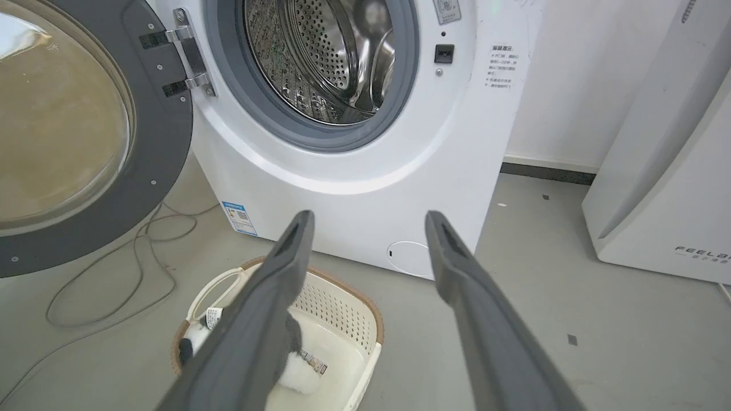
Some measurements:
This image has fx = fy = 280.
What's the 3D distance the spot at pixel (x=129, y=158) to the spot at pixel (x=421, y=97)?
Taking depth into account, the spot at pixel (x=129, y=158) and the spot at pixel (x=421, y=97) are 46.0 centimeters apart.

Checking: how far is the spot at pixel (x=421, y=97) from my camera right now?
The distance between the lens and the spot at pixel (x=421, y=97) is 39.4 centimeters.

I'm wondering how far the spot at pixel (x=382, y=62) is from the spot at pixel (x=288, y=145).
The vector from the spot at pixel (x=288, y=145) to the spot at pixel (x=382, y=62) has a length of 37.8 centimeters.

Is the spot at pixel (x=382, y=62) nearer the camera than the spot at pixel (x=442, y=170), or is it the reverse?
Out of the spot at pixel (x=382, y=62) and the spot at pixel (x=442, y=170), closest to the camera is the spot at pixel (x=442, y=170).

